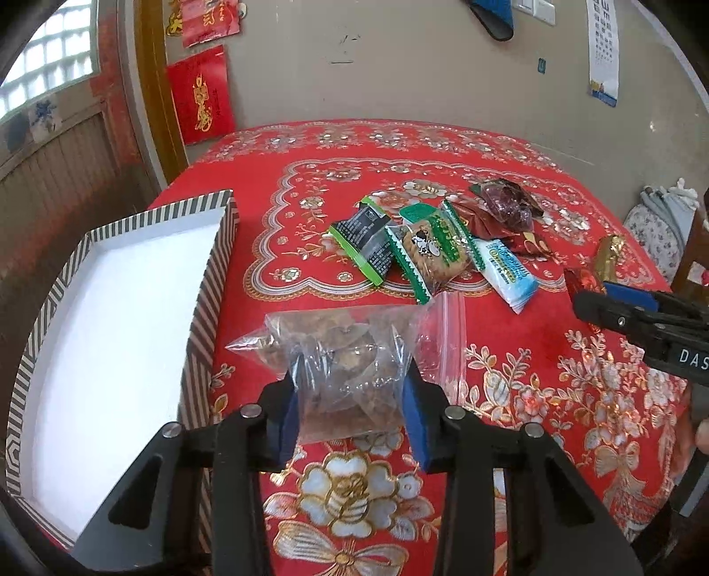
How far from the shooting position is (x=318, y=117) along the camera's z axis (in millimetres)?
582

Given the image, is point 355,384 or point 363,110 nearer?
point 355,384

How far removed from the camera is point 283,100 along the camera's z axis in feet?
1.768

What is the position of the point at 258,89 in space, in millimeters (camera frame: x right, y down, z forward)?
(-231, -504, 507)

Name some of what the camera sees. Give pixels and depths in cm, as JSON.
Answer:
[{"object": "white-blue bar", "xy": [505, 275], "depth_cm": 19.2}, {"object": "striped box", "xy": [208, 284], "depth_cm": 16.8}]

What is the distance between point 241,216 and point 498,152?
526mm

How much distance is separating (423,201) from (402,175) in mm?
75

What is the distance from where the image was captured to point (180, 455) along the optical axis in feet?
0.177

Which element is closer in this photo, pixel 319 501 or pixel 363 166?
pixel 319 501

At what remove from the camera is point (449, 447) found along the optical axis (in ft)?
0.213

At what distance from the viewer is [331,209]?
0.279m

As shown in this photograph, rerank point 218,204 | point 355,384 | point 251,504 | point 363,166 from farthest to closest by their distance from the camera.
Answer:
point 363,166 → point 218,204 → point 355,384 → point 251,504

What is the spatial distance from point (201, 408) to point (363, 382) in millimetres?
97

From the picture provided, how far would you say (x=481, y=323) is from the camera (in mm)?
184

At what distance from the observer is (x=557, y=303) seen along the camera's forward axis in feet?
0.641

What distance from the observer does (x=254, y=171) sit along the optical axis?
0.362 meters

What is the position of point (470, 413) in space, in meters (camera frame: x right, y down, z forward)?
(0.038, 0.038, 0.074)

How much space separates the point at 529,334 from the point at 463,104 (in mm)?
668
